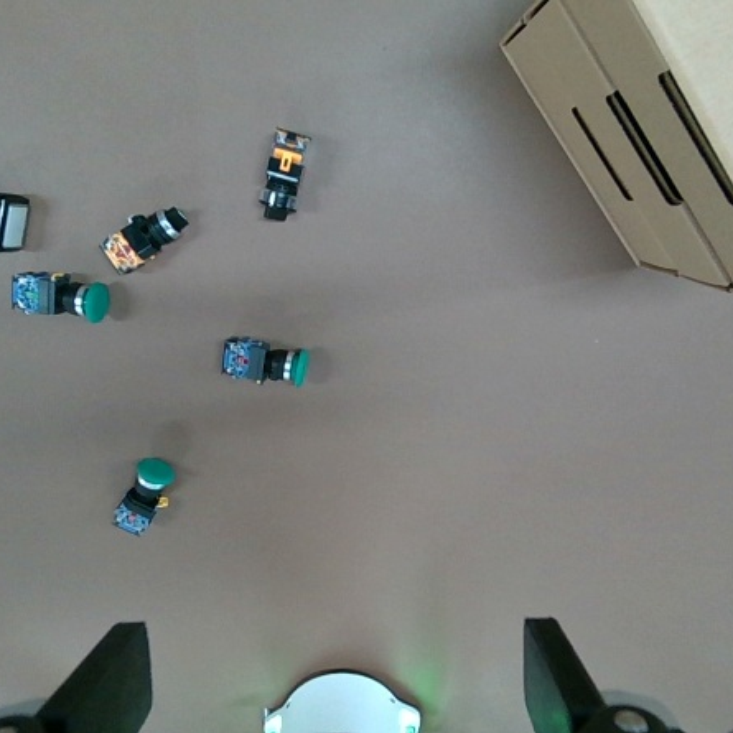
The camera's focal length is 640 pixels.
The distance separating the cardboard box at pixel (728, 127) from the fingertips is 33.7 cm.
